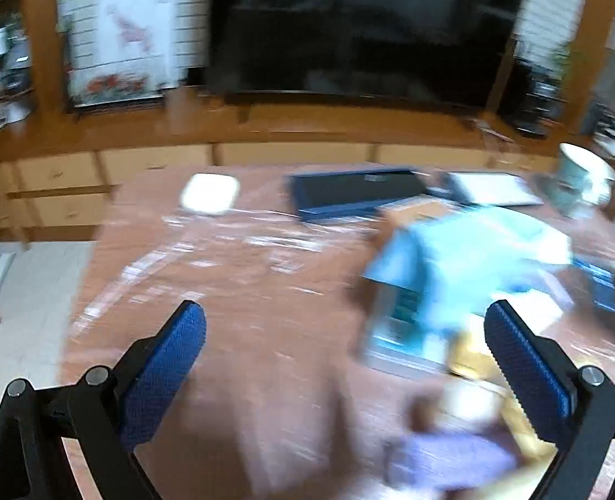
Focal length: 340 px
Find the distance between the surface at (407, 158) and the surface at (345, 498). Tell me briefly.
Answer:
Around 1221 millimeters.
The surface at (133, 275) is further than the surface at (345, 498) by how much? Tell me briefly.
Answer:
101 millimeters more distance.
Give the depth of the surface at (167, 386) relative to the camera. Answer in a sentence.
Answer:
It's roughly 86 millimeters from the lens.
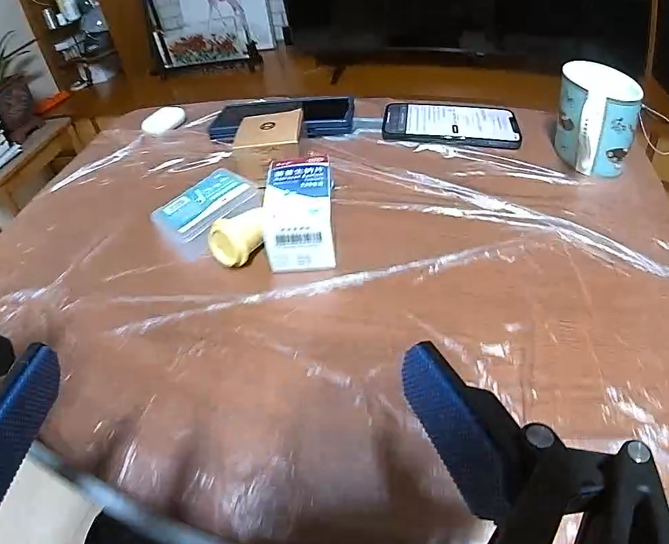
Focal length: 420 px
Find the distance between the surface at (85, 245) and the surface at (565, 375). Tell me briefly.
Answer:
Around 402 millimeters.
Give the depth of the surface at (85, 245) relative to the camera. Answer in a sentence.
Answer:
It's roughly 343 millimeters from the lens.
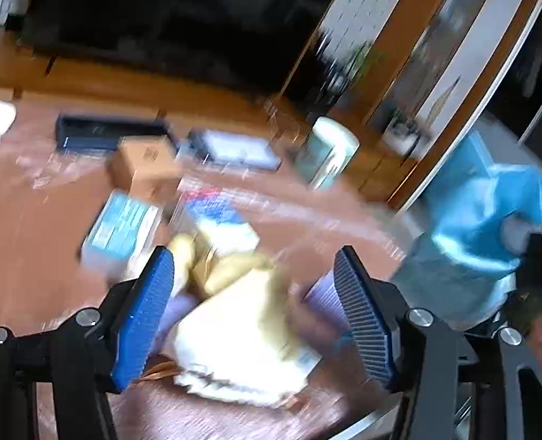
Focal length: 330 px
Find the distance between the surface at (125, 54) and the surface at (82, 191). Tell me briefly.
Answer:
Around 1072 millimeters.
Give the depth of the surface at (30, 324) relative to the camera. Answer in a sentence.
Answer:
It's roughly 188 millimeters from the lens.
